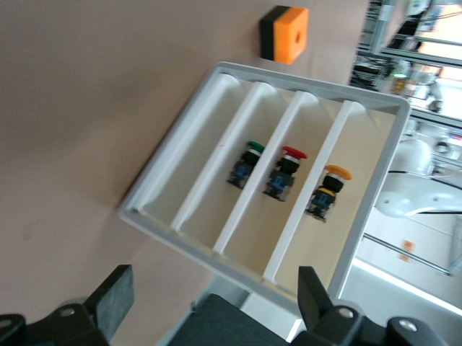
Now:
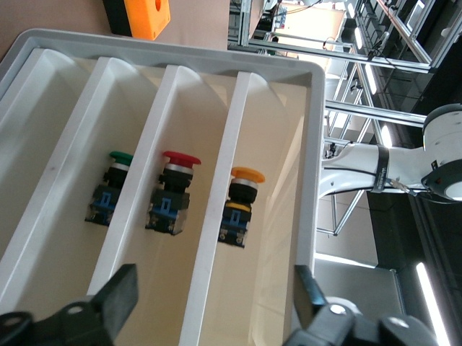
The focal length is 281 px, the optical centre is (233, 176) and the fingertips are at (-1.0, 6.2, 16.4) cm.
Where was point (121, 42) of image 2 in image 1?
[270, 73]
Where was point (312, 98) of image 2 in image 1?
[395, 124]
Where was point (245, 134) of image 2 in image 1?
[343, 142]
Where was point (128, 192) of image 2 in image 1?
[257, 169]
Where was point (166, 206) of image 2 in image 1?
[278, 181]
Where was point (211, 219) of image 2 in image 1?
[304, 195]
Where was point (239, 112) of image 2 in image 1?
[338, 128]
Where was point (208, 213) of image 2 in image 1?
[302, 191]
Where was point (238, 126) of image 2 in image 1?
[336, 137]
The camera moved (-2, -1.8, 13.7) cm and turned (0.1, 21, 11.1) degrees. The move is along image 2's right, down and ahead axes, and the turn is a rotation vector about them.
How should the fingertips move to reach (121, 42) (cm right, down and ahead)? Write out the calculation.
Same point in image 1: (270, 73)
Lens distortion: small
Corrected for the turn = (270, 73) rotated by (-0.1, -21, -11.1) degrees = (145, 75)
Disparity in y = 75 - 42 = 33 px
Pixels from centre = 75 - 176 = -101 px
Depth = (focal length * move down - pixels from centre * move ahead) / disparity = (281 * (-1.8) - (-101) * 13.7) / 33 = (-505.8 - (-1383.7)) / 33 = 877.9 / 33 = 26.6 cm
Right of the camera: about -10.7 cm
Down from the camera: about -12.7 cm
From the fingertips = (right, down, depth) - fingertips = (-10.7, -12.7, 26.6) - (-1.0, 6.2, 16.4) = (-9.7, -18.9, 10.2) cm
Between the fingers? no
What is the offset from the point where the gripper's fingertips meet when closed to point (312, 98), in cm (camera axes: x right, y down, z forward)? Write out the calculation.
Same point in image 1: (395, 124)
Lens distortion: small
Corrected for the turn = (395, 124) rotated by (-0.1, -21, -11.1) degrees = (267, 113)
Disparity in x = 267 - 312 = -45 px
Pixels from centre = 267 - 233 = 34 px
Depth = (focal length * move right - pixels from centre * move ahead) / disparity = (281 * (-2) - 34 * 13.7) / (-45) = (-562 - 465.8) / (-45) = -1027.8 / (-45) = 22.8 cm
Right of the camera = (x - centre x) * depth / focal length = (312 - 233) * 22.8 / 281 = 6.4 cm
Down from the camera = (y - centre y) * depth / focal length = (98 - 176) * 22.8 / 281 = -6.3 cm
From the fingertips = (right, down, depth) - fingertips = (6.4, -6.3, 22.8) - (-1.0, 6.2, 16.4) = (7.4, -12.5, 6.4) cm
Between the fingers? no
